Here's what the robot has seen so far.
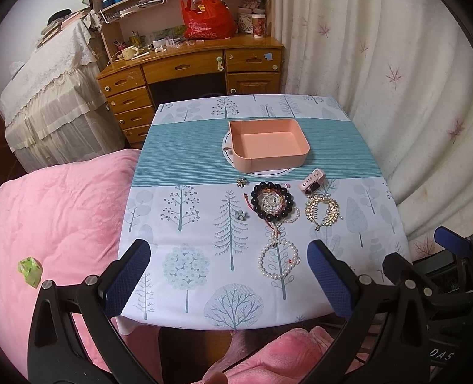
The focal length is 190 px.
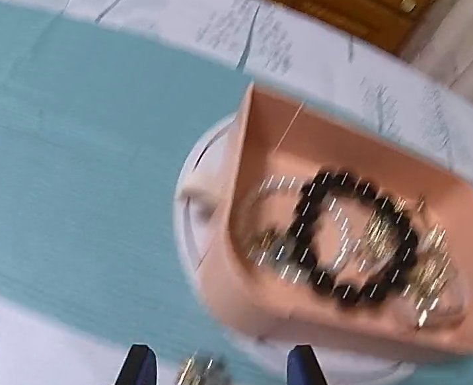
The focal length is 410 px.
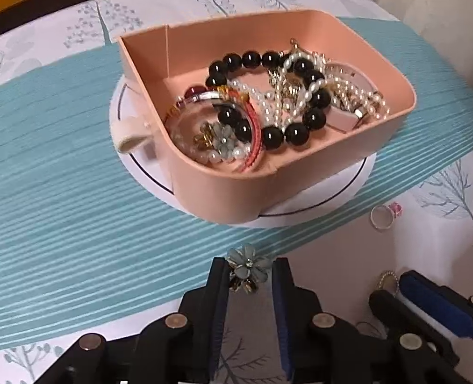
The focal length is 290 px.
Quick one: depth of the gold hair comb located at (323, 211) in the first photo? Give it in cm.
Around 35.3 centimetres.

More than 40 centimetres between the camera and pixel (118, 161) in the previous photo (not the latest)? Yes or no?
No

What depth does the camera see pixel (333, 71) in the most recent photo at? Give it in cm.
20.8 centimetres or so.

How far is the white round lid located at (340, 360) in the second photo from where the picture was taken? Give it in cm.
20.0 centimetres or so.

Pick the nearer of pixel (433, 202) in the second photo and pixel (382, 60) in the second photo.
Pixel (433, 202) in the second photo is in front.

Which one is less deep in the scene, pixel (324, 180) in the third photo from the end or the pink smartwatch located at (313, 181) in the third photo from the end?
It's the pink smartwatch located at (313, 181) in the third photo from the end.

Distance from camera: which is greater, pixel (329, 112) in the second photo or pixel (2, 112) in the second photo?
That's pixel (329, 112) in the second photo.

